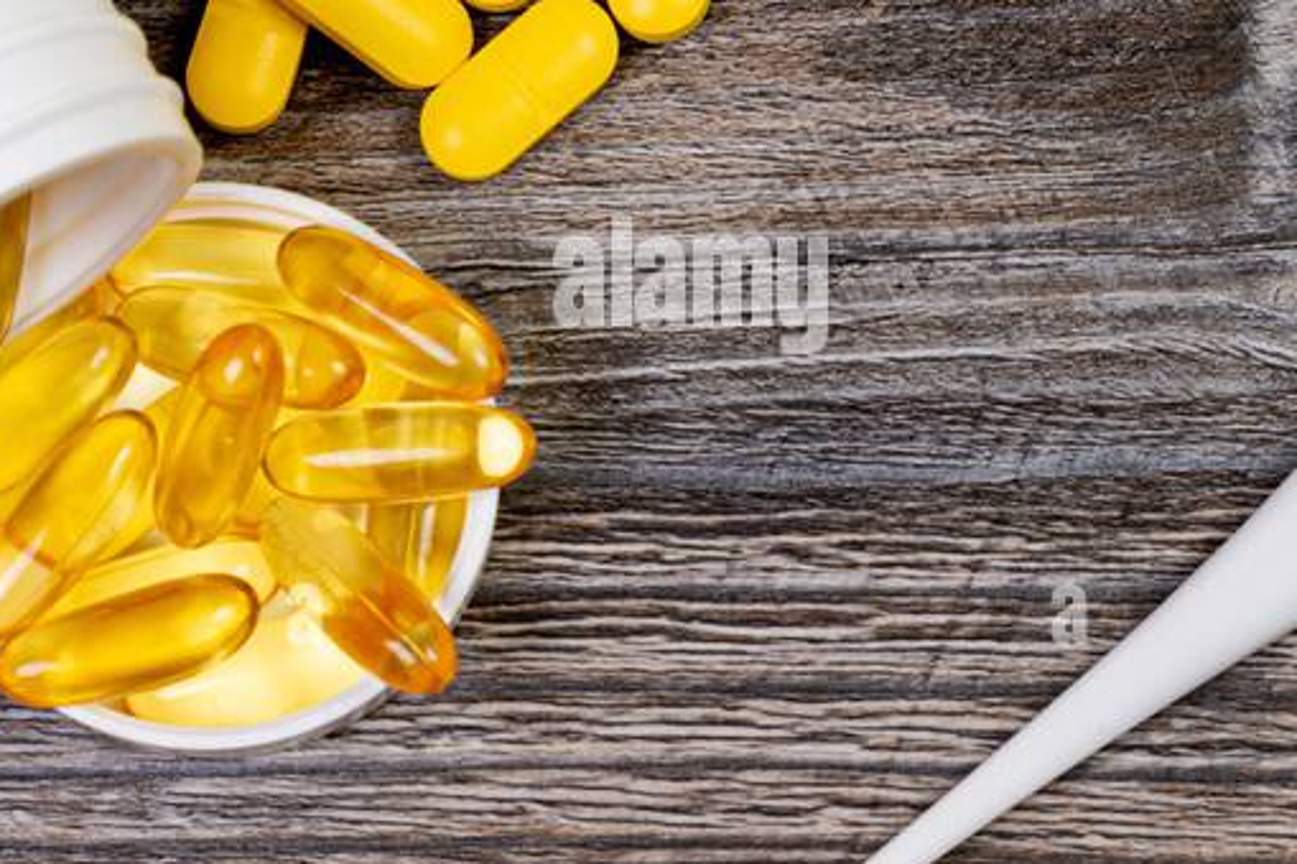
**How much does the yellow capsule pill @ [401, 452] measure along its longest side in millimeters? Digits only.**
25

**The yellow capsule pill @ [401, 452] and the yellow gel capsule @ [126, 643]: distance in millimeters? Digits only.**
31

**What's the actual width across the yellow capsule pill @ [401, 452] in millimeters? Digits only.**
9

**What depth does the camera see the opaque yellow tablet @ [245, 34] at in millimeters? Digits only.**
341

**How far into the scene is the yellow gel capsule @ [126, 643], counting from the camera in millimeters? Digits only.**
316

